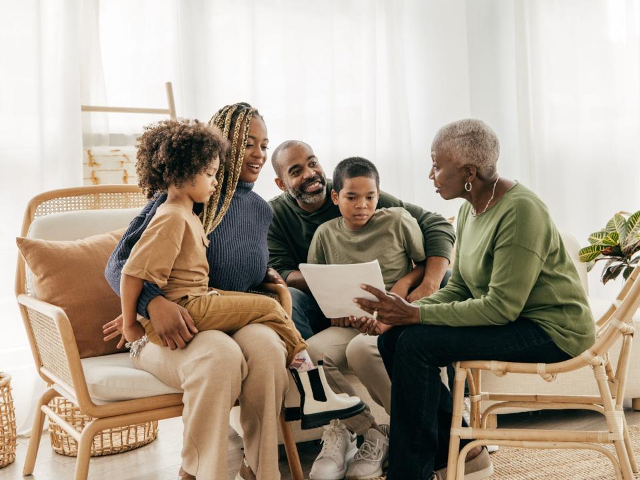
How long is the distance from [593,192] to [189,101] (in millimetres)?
2060

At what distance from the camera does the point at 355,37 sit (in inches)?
135

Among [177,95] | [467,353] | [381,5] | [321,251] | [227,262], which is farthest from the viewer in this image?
[381,5]

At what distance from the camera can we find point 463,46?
3.83 meters

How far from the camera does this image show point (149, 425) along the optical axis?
2.25 meters

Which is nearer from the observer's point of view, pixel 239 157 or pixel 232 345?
pixel 232 345

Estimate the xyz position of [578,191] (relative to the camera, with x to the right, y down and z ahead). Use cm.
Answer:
(135, -26, 343)

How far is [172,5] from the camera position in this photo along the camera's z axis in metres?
2.84

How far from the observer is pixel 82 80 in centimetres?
265

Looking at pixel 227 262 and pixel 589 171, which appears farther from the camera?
pixel 589 171

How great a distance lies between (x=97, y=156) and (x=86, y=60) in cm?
39

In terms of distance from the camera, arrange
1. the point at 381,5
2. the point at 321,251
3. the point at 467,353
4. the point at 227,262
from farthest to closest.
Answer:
the point at 381,5
the point at 321,251
the point at 227,262
the point at 467,353

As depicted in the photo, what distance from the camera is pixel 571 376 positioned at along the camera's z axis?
2.16 metres

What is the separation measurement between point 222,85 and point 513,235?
1923 millimetres

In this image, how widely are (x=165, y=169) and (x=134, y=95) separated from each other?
4.26 feet

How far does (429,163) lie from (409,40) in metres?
0.70

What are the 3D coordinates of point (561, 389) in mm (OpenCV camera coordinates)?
(792, 489, 2162)

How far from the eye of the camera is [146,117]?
282 cm

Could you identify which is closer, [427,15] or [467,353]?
[467,353]

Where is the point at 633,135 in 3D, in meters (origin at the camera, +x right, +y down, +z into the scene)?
(1.52, -0.51, 3.19)

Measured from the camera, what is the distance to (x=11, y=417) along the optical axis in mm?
2102

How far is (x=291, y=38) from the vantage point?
3207 mm

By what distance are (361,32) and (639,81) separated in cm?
138
